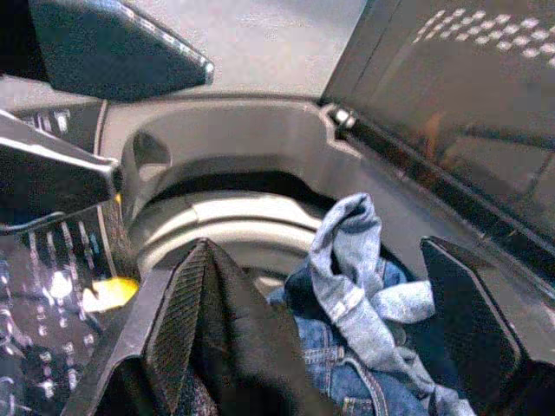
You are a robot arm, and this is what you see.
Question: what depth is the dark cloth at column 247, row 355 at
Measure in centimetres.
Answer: 10.2 cm.

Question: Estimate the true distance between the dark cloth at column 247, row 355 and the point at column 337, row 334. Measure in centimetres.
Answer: 22.2 cm.

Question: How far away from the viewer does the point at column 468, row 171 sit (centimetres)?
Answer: 34.3 cm.

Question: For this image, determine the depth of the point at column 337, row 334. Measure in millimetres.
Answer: 304 mm.

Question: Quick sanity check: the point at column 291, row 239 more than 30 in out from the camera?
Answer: Nope.

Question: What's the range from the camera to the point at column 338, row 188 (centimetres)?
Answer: 42.5 cm.

